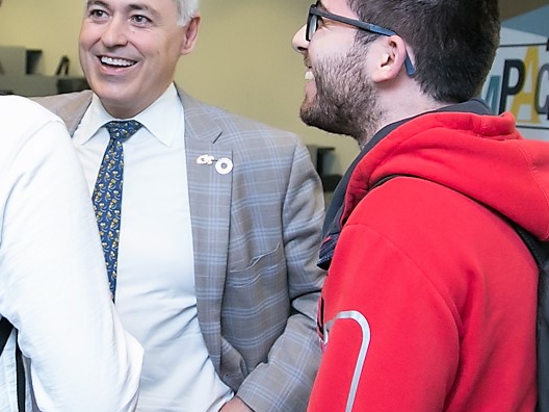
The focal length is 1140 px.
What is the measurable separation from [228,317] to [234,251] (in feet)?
0.35

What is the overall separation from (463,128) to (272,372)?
72 cm

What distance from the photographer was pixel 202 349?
5.68 ft

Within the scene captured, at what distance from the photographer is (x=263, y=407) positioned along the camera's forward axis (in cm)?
171

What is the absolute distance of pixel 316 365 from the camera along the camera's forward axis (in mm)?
1786

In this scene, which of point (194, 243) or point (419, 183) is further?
point (194, 243)

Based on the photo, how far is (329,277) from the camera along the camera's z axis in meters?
1.08

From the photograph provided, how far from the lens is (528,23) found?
6156 mm

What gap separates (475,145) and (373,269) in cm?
15

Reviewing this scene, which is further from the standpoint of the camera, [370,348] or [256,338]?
[256,338]

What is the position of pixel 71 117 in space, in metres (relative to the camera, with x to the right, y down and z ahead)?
(-0.34, -0.15, 1.87)

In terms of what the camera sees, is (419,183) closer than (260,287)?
Yes

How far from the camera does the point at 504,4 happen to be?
6495 millimetres

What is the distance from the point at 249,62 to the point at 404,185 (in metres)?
9.54

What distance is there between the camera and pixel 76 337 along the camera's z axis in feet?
3.42

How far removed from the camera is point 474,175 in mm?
1052

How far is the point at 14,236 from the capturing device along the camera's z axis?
103cm

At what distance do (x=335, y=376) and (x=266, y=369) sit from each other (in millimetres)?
732

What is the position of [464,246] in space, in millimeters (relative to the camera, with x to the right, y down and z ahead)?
(165, 36, 1027)

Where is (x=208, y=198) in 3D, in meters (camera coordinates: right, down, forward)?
(-0.10, -0.01, 1.73)

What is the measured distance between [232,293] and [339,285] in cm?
72
